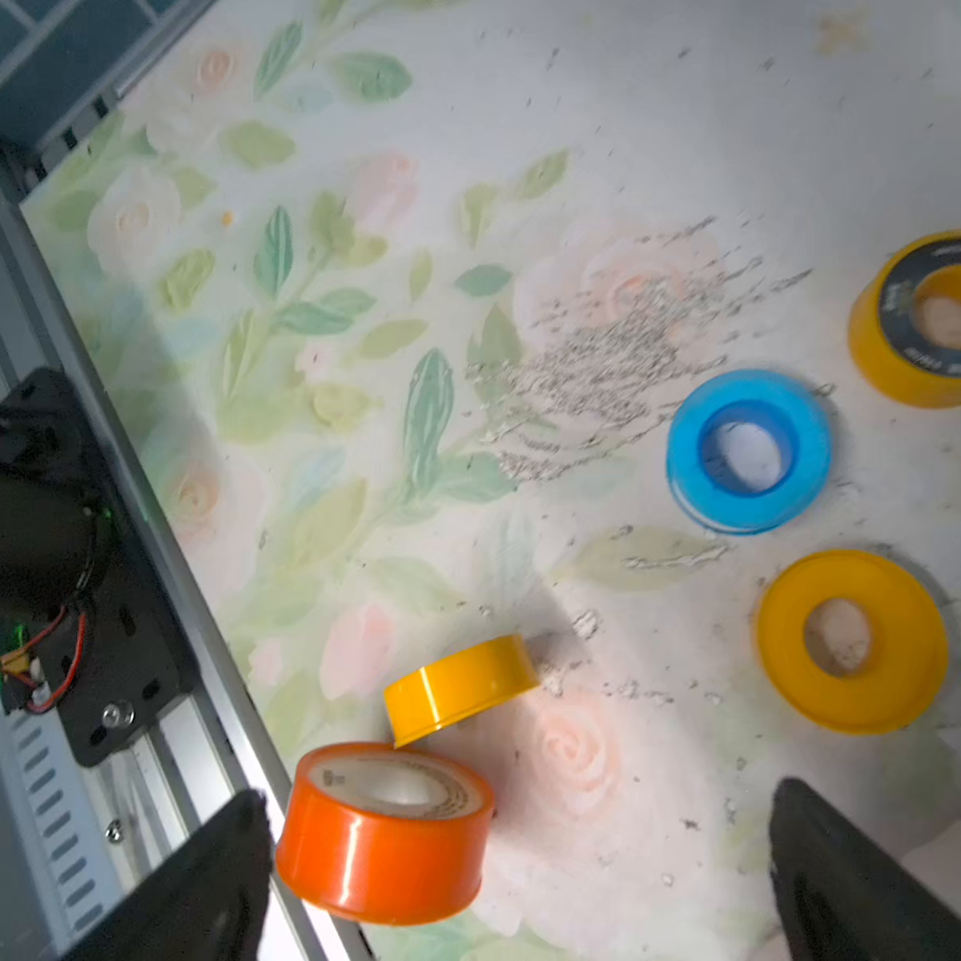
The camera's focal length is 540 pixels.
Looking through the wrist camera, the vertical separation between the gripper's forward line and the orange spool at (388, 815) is 6.5 cm down.
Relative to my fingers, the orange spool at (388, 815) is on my left.
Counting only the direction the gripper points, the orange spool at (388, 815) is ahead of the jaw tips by 4.4 cm.
